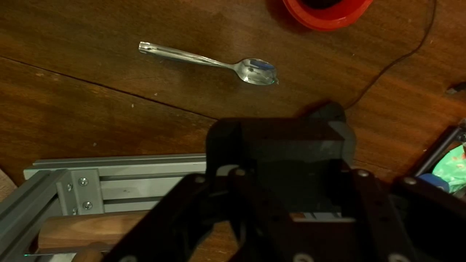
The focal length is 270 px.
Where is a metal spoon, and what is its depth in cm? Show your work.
Pixel: (256, 71)
Opposite edges: (141, 52), (276, 75)
Size in the image = sqrt((276 - 141)**2 + (75 - 52)**2) = 137 px
Real size ~ 20.4 cm
Depth = focal length * real size / size in the image = 270 * 20.4 / 137 = 40.2 cm
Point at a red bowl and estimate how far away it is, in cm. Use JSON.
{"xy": [327, 22], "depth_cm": 37.6}
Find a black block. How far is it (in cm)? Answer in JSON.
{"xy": [287, 135], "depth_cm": 14.9}
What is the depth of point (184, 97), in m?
0.42
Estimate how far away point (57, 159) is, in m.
0.42
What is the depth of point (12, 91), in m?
0.38
